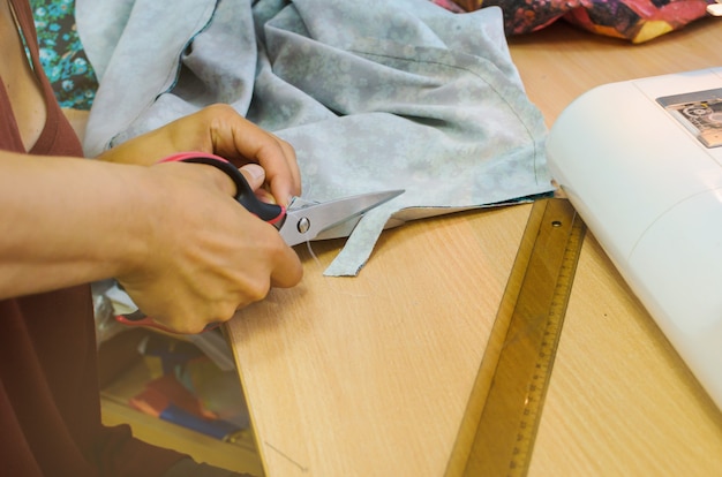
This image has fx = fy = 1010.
Tell me which of the scissors at (277, 214) and the surface at (228, 23) sits nearer to the lens.
1. the surface at (228, 23)
2. the scissors at (277, 214)
Answer: 2
Which lies at a shorter distance from the camera: the surface at (164, 254) or the surface at (463, 293)?
1. the surface at (164, 254)
2. the surface at (463, 293)
Answer: 1
Distance of the scissors blade at (329, 214) from the lens?
1. 315 centimetres
2. 69 centimetres
3. 32 centimetres
4. 147 centimetres
Answer: 2
the depth at the surface at (281, 355)?
1. 63 centimetres
2. 42 centimetres
3. 94 centimetres
Answer: 1
